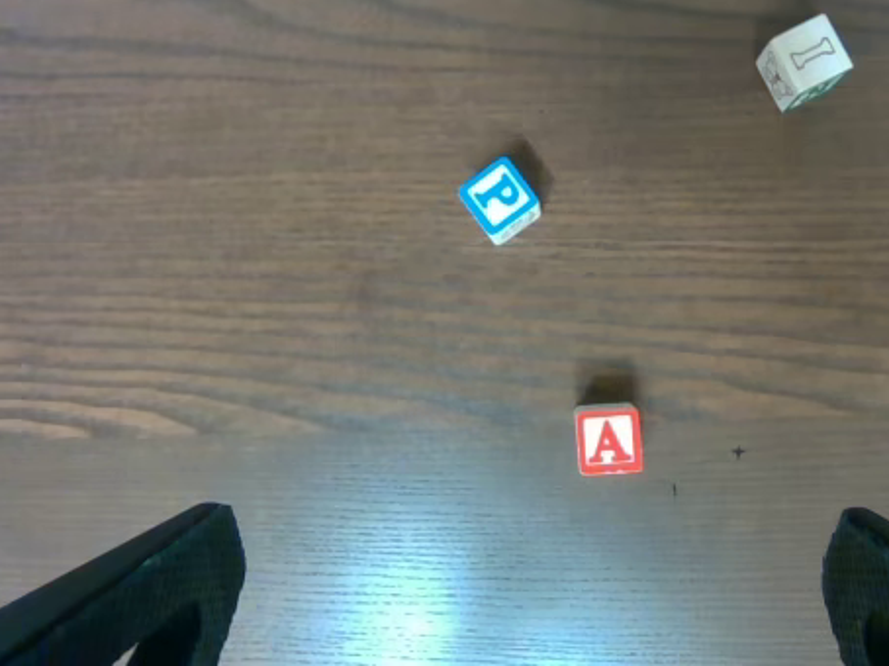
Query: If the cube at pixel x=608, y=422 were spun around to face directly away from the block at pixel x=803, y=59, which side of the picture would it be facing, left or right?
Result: Left
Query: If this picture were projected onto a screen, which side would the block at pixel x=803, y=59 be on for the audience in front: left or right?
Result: Right
